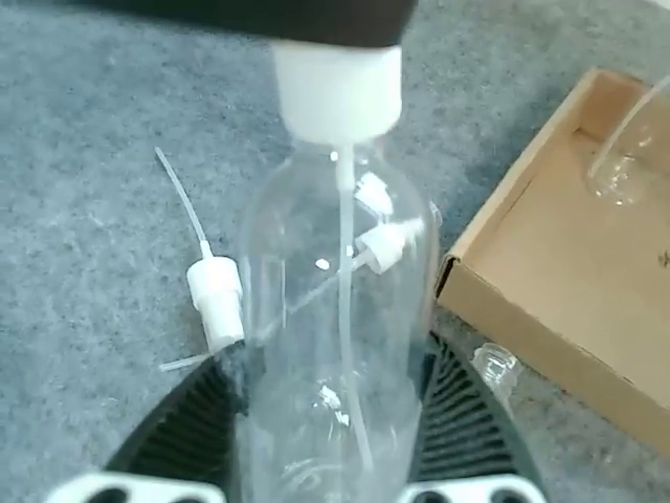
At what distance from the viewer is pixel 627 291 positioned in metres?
0.230

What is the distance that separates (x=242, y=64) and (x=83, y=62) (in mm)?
106

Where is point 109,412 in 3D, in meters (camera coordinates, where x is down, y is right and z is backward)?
(0.068, -0.101, -0.201)

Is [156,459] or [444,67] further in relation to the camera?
[444,67]

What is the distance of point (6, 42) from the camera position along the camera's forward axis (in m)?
0.327

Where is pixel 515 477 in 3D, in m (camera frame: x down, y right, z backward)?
(0.037, 0.027, -0.077)

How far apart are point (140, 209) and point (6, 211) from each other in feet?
0.235

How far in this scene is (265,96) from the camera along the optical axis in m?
0.300

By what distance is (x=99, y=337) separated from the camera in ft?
0.713

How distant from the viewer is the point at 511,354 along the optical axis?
0.212 meters

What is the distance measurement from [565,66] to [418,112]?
0.366ft

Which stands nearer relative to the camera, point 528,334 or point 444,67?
point 528,334

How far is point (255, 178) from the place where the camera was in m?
0.266

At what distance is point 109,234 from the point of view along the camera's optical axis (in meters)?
0.246

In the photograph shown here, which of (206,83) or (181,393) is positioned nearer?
(181,393)

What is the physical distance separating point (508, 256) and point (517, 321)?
55 millimetres

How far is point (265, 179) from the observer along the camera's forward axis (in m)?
0.266

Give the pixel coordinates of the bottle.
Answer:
(335, 293)
